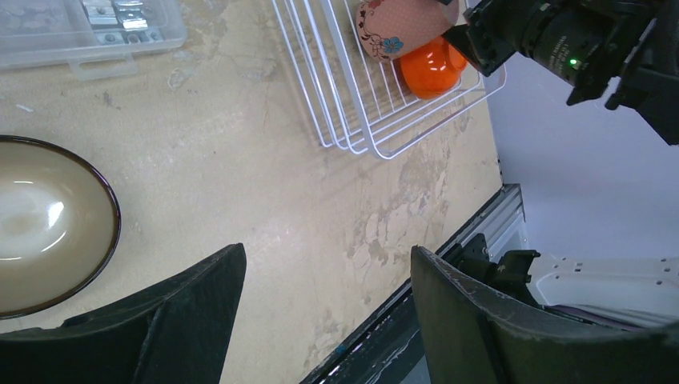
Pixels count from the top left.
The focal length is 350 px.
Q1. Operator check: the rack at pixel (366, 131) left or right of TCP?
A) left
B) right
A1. B)

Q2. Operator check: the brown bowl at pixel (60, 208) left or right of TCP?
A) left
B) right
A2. A)

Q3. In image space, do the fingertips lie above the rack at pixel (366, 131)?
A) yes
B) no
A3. B)

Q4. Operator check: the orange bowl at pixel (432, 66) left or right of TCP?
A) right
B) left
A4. A)

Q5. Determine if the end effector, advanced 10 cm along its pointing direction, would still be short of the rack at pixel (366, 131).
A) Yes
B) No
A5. A)

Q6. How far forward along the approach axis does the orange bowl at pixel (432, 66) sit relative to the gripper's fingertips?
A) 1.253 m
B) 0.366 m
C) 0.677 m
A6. B)

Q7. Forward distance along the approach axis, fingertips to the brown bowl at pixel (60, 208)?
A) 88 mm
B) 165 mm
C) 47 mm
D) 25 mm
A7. A)

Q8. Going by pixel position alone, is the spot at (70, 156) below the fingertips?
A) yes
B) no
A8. B)

